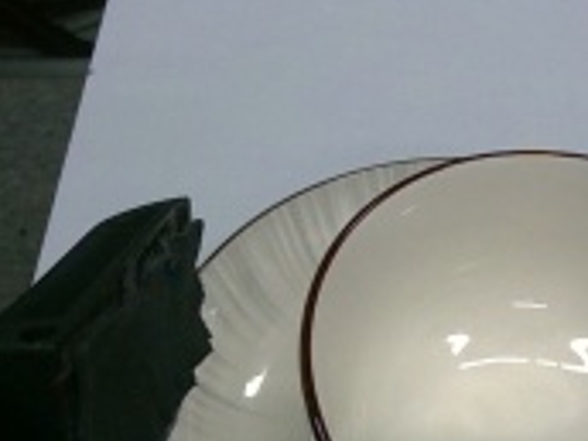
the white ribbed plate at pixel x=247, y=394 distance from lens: 204mm
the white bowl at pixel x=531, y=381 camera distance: 209mm
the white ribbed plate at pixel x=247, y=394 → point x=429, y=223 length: 69mm
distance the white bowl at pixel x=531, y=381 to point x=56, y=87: 1304mm
